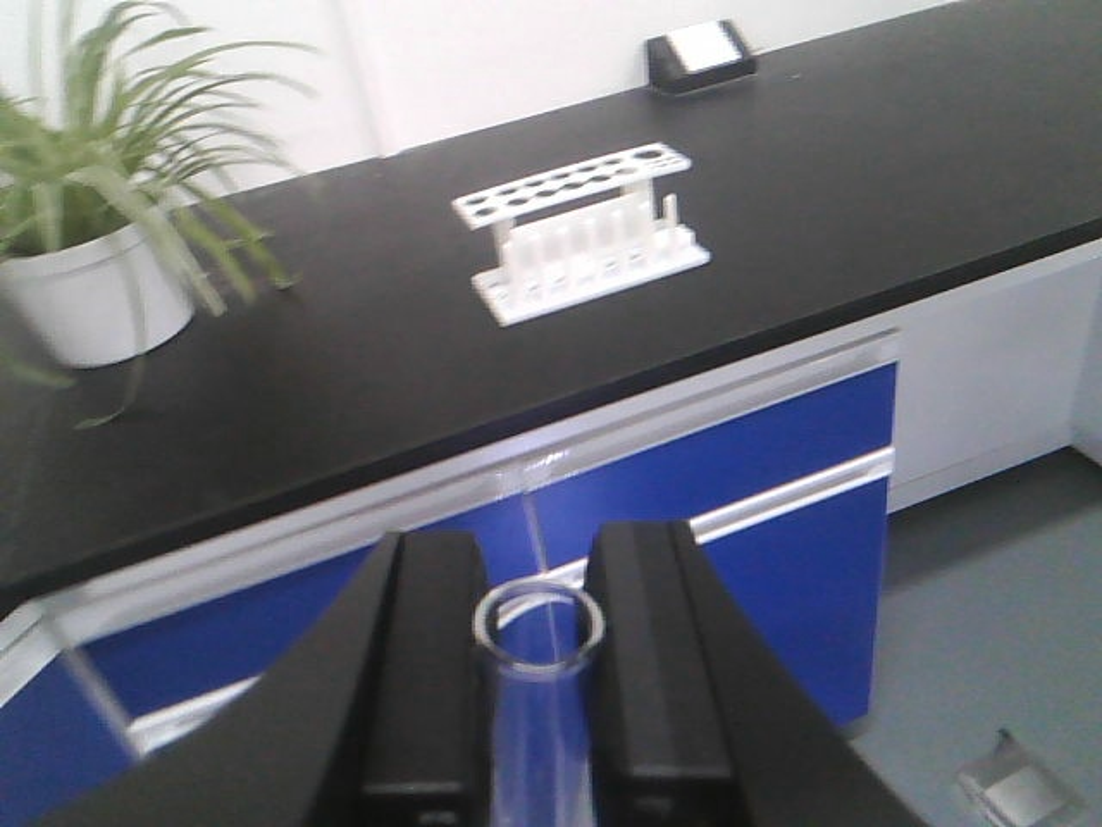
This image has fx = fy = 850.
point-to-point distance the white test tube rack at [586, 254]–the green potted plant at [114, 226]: 0.436 m.
